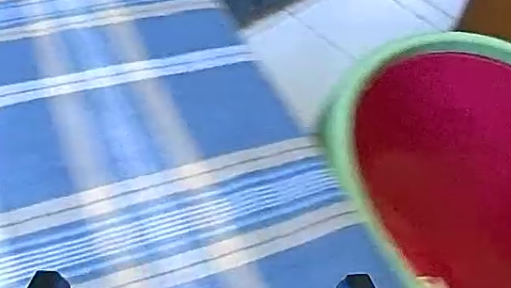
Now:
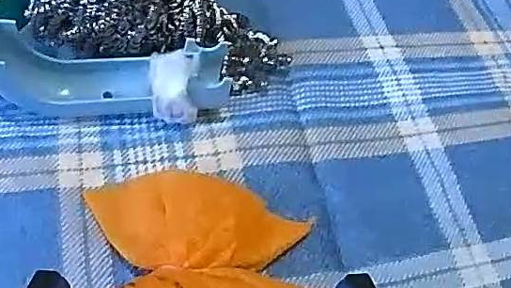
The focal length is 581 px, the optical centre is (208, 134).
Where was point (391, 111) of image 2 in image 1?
out of view
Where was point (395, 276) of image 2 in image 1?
out of view
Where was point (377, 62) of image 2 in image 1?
out of view
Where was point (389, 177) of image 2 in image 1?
out of view
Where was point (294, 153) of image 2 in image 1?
out of view
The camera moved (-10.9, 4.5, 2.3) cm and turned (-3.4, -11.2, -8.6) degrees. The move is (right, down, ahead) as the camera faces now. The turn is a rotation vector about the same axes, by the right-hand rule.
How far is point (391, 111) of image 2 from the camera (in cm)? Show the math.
Match in image 1: out of view, so can't triangulate
Depth by eye ≈ 18.3 cm
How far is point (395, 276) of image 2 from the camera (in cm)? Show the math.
Match in image 1: out of view, so can't triangulate
Depth by eye ≈ 14.8 cm
